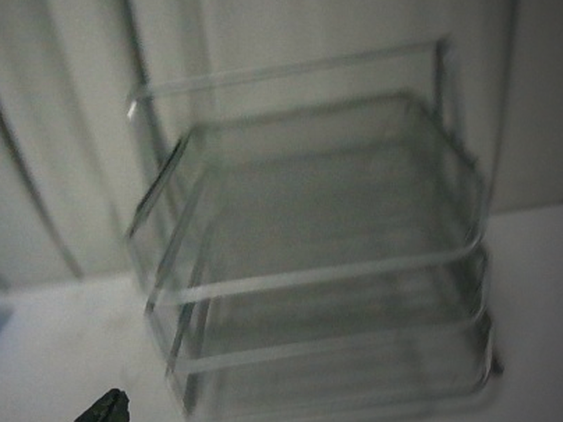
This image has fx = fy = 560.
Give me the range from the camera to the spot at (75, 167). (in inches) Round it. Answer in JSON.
{"answer_in": 27}
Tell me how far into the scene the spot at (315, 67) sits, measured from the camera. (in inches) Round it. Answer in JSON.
{"answer_in": 25}
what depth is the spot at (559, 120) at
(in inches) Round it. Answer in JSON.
{"answer_in": 26}
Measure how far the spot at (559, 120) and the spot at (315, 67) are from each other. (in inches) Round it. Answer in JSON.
{"answer_in": 11}
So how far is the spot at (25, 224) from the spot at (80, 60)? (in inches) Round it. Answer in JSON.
{"answer_in": 9}
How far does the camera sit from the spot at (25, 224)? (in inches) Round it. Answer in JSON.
{"answer_in": 28}
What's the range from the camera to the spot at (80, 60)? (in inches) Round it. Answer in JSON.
{"answer_in": 24}
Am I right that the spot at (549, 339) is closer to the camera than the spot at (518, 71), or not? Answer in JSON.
{"answer": true}
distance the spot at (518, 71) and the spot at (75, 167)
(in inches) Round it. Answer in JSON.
{"answer_in": 20}
